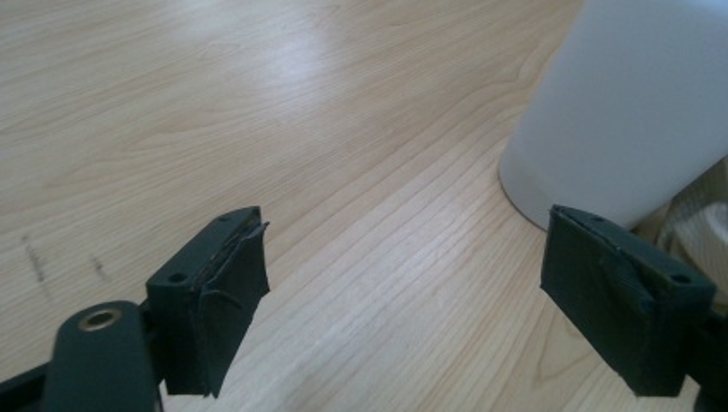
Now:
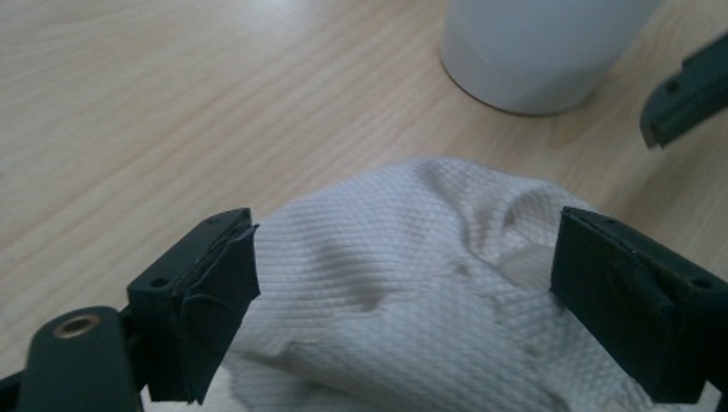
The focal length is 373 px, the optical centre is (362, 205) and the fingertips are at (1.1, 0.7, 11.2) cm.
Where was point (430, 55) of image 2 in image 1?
[491, 180]
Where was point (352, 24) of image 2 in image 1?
[421, 147]
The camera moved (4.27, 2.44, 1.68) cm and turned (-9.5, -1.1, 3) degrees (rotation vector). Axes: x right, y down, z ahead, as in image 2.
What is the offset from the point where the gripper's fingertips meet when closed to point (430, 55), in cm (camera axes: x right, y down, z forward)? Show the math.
In image 1: (491, 180)
Lens distortion: small
Corrected for the turn = (491, 180) rotated by (9.5, 1.1, -3) degrees = (500, 109)
Shift in x = 500 − 430 = 70 px
Pixels from centre = 500 − 362 = 138 px
Depth = (focal length × move right − pixels from centre × move ahead) ÷ shift = (373 × 4.27 − 138 × 1.68) ÷ 70 = (1592.71 − 231.84) ÷ 70 = 1360.87 ÷ 70 = 19.4 cm
Right of the camera = (x − centre x) × depth ÷ focal length = (430 − 362) × 19.4 ÷ 373 = 3.5 cm
Down from the camera = (y − centre y) × depth ÷ focal length = (55 − 205) × 19.4 ÷ 373 = -7.8 cm
From the fingertips = (right, down, depth) − fingertips = (3.5, -7.8, 19.4) − (1.1, 0.7, 11.2) = (2.4, -8.5, 8.2) cm
Would the fingertips close on that exact spot? no
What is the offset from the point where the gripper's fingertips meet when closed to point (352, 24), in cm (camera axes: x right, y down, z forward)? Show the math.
In image 1: (421, 147)
Lens distortion: small
Corrected for the turn = (421, 147) rotated by (9.5, 1.1, -3) degrees = (426, 78)
Shift in x = 426 − 352 = 74 px
Pixels from centre = 426 − 362 = 64 px
Depth = (focal length × move right − pixels from centre × move ahead) ÷ shift = (373 × 4.27 − 64 × 1.68) ÷ 74 = (1592.71 − 107.52) ÷ 74 = 1485.19 ÷ 74 = 20.1 cm
Right of the camera = (x − centre x) × depth ÷ focal length = (352 − 362) × 20.1 ÷ 373 = -0.5 cm
Down from the camera = (y − centre y) × depth ÷ focal length = (24 − 205) × 20.1 ÷ 373 = -9.8 cm
From the fingertips = (right, down, depth) − fingertips = (-0.5, -9.8, 20.1) − (1.1, 0.7, 11.2) = (-1.6, -10.5, 8.9) cm
Would the fingertips close on that exact spot? no
